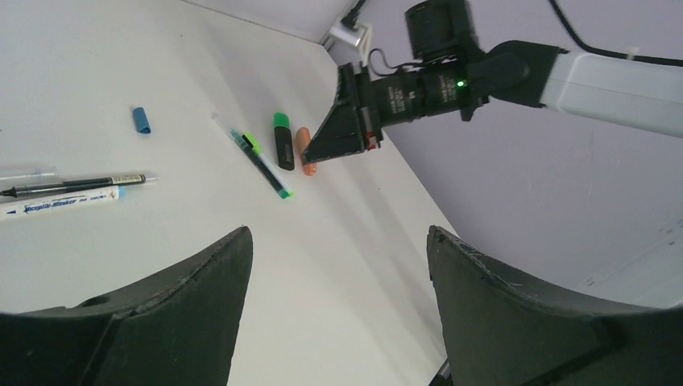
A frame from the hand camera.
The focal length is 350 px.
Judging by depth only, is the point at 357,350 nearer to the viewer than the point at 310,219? Yes
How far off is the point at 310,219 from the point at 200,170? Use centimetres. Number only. 15.1
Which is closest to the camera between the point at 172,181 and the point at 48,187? point at 48,187
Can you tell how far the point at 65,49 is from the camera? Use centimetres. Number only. 37.4
